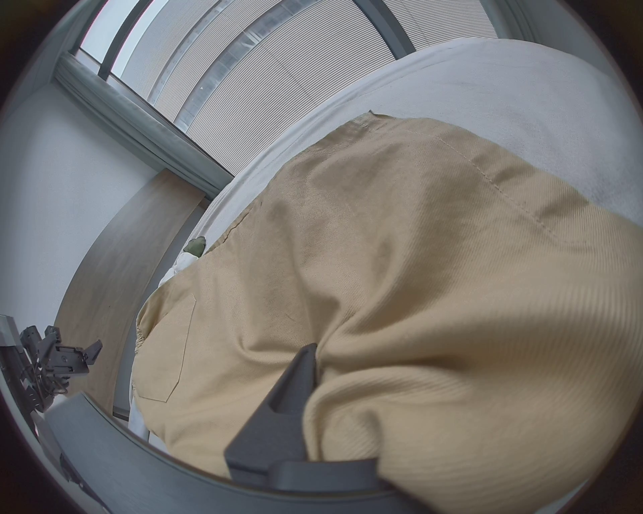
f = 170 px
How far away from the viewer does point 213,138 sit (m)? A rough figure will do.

0.92 meters.

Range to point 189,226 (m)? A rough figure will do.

1.02 meters.

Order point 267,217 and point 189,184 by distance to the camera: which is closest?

Point 267,217.

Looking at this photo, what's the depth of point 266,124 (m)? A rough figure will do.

0.89 meters.

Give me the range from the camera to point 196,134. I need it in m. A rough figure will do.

0.88 meters.

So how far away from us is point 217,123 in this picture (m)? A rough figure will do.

0.85 meters.

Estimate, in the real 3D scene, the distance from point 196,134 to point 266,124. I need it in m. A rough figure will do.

0.53 meters.

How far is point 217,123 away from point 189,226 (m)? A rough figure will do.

0.73 meters.

